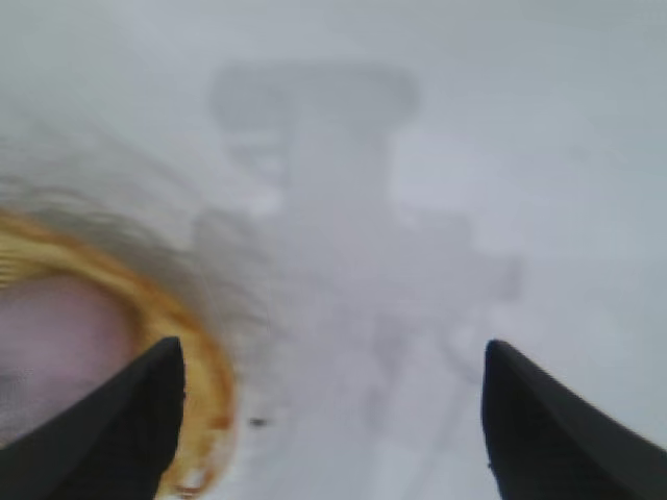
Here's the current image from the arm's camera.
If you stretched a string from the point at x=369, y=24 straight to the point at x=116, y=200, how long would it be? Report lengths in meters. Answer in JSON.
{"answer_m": 0.121}

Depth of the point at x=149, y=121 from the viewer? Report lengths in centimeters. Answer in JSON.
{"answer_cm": 20.9}

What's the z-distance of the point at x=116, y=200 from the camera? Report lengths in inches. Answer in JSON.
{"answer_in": 8.4}

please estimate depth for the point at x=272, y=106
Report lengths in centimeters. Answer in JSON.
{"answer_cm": 21.0}

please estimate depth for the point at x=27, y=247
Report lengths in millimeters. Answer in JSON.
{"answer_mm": 213}

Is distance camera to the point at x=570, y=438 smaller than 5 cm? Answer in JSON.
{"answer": false}

